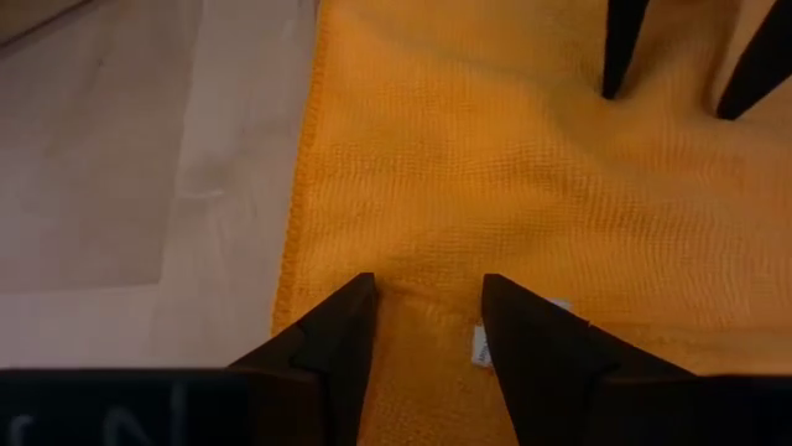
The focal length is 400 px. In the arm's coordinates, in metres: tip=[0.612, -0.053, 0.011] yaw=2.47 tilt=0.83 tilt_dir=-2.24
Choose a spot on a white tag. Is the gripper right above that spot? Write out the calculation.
White tag: at (477, 348)
Going straight down, the gripper lands at: (436, 296)
Error right in the image: about 0.011 m
Error up in the image: about -0.013 m
Image right, in the arm's axes = (cos(yaw), sin(yaw)) = (cos(2.47), sin(2.47)) = (-0.783, 0.622)
Image up, in the arm's axes = (-sin(yaw), cos(yaw)) = (-0.622, -0.783)
Move = error right * image right + error up * image up = 0.011 * (-0.783, 0.622) + (-0.013) * (-0.622, -0.783) = (-0.001, 0.017) m
Target = tip + move = (0.612, -0.053) + (-0.001, 0.017) = (0.611, -0.036) m
Length of the move = sqrt((-0.001)^2 + 0.017^2) = 0.017 m
Lined up (within 0.02 m)? 0.017 < 0.02, so yes
